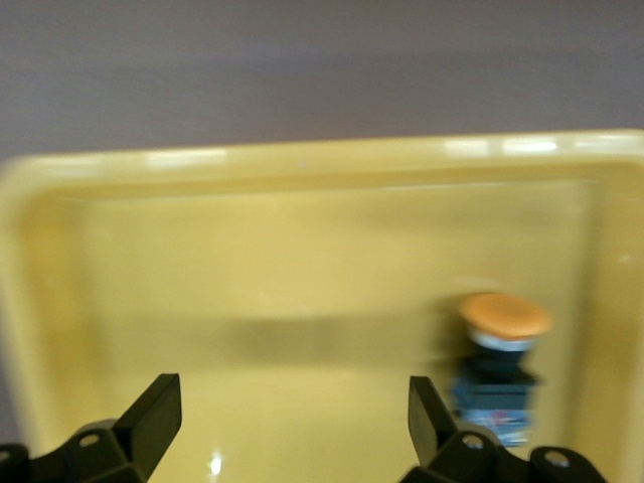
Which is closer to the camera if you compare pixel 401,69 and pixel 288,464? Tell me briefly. Pixel 401,69 sits closer.
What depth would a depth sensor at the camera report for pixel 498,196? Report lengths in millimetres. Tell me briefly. Pixel 498,196 sits about 207 millimeters away.
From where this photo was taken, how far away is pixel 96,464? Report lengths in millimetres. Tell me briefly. 97 millimeters from the camera.
